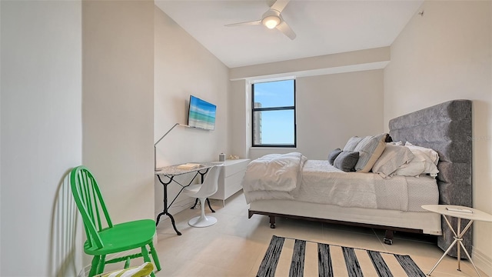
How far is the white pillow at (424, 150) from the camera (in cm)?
194.5
